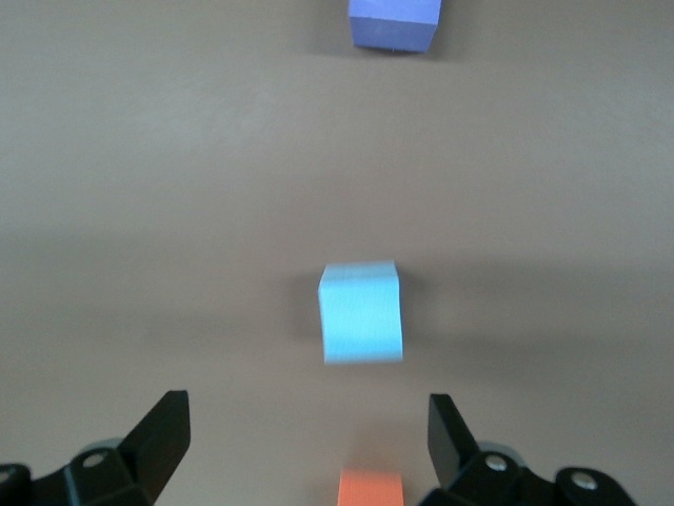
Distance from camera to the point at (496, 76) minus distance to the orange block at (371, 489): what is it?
-5.8 centimeters
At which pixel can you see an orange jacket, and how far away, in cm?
not visible
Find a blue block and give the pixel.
(360, 312)
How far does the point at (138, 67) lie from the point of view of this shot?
33.7 centimeters
